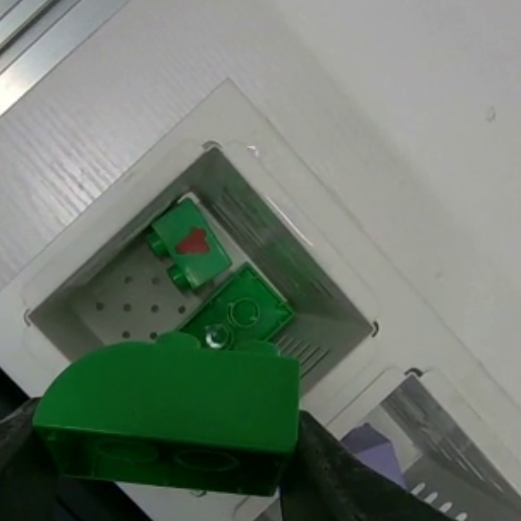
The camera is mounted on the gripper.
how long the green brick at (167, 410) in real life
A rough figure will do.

about 2 inches

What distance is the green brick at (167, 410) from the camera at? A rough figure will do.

about 5 inches

